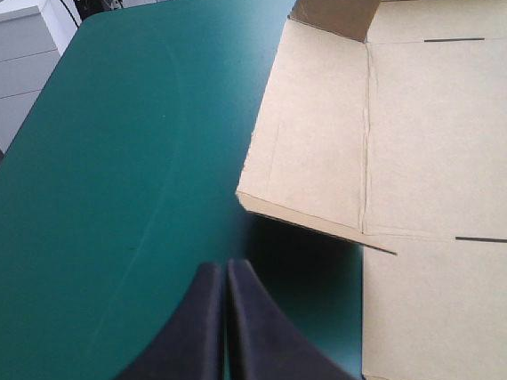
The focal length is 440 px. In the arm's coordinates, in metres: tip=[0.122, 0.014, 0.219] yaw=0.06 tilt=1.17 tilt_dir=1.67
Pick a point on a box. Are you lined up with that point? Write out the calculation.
Box: at (419, 130)
Where the gripper would land, going straight down: below the picture
Error right in the picture ≈ 0.158 m
Error up in the picture ≈ 0.234 m
Picture right, in the arm's axes = (cos(yaw), sin(yaw)) = (cos(0.06), sin(0.06)) = (0.998, 0.060)
Picture up, in the arm's axes = (-sin(yaw), cos(yaw)) = (-0.060, 0.998)
Move = error right * picture right + error up * picture up = 0.158 * (0.998, 0.060) + 0.234 * (-0.060, 0.998) = (0.144, 0.243) m
Goal = tip + move = (0.122, 0.014) + (0.144, 0.243) = (0.266, 0.257) m
Length of the move = sqrt(0.144^2 + 0.243^2) = 0.282 m
Lined up (within 0.02 m)? 0.282 >= 0.02, so no
